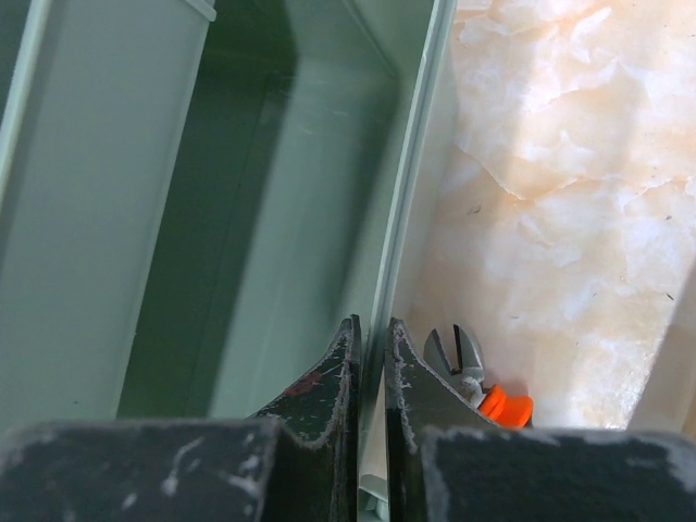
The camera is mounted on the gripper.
- Determine whether the point at (646, 207) or the point at (62, 181) is closer to the camera.
(A) the point at (646, 207)
(B) the point at (62, 181)
- (B) the point at (62, 181)
- Let me know the depth of the point at (661, 158).
(A) 884 millimetres
(B) 1865 millimetres
(C) 419 millimetres
(D) 198 millimetres
- (D) 198 millimetres
- Check which of the point at (511, 174) and the point at (245, 154) is farther from the camera.
(A) the point at (245, 154)
(B) the point at (511, 174)
- (A) the point at (245, 154)
- The point at (381, 179) further away than the point at (568, 140)?
(A) Yes
(B) No
- (A) Yes
- I want to know how far the point at (646, 207) is from the point at (661, 158). (Unit: mm)
- 23 millimetres.
